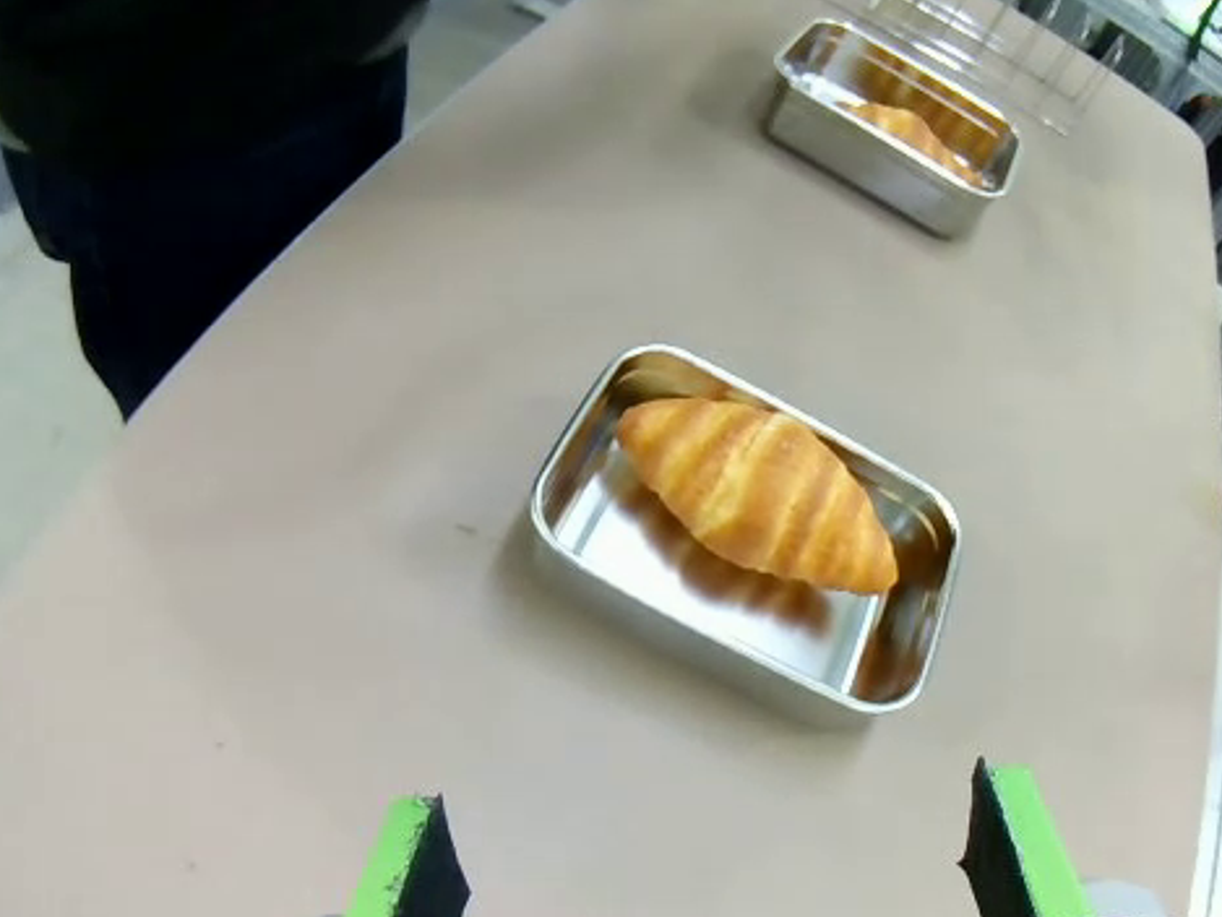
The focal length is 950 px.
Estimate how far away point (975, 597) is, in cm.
49.4
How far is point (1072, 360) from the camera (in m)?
0.625
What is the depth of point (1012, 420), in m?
0.572
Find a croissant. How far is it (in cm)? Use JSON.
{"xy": [762, 493], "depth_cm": 42.0}
